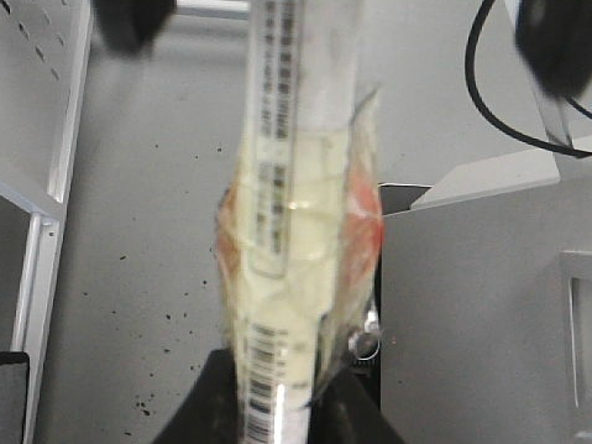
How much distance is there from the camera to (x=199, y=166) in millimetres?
1092

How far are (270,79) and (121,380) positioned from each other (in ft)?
3.276

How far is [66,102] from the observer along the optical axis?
65.9cm

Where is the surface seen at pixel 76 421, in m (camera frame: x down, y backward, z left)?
(0.319, -0.973, 0.353)

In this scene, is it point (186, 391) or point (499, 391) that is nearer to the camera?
point (499, 391)

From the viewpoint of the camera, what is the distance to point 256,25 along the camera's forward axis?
7.7 cm

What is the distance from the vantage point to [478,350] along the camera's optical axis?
595 millimetres

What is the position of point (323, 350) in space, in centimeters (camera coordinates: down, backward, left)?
(2.1, -9.8, -0.4)

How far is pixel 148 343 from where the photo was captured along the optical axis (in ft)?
3.318

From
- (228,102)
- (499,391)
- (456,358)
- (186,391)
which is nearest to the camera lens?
(499,391)

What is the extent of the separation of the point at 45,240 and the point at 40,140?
0.109 meters

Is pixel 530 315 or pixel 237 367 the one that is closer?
pixel 237 367

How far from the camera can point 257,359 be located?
96 mm

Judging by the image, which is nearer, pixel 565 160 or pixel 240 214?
pixel 240 214

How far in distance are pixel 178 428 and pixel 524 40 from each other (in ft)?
0.231

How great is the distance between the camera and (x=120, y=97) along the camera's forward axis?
111.2 centimetres

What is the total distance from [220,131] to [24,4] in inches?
23.12

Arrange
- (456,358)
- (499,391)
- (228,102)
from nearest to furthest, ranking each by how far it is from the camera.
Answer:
(499,391), (456,358), (228,102)

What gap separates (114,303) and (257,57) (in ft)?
3.289

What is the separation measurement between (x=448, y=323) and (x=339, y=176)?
617 millimetres

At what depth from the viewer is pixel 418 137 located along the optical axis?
3.768ft

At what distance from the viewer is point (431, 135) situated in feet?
3.784

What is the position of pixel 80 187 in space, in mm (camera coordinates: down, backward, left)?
(-61, -1064, 378)
